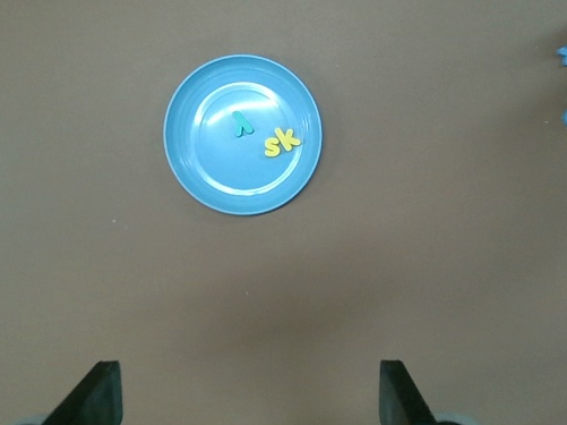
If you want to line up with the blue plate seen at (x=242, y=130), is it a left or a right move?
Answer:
Left, judging by the image.
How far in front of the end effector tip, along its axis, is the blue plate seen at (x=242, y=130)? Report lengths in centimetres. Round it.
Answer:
41 cm in the pointing direction.
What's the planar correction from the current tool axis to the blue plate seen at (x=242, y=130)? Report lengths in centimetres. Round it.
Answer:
The gripper should go 4 cm left and 12 cm up.
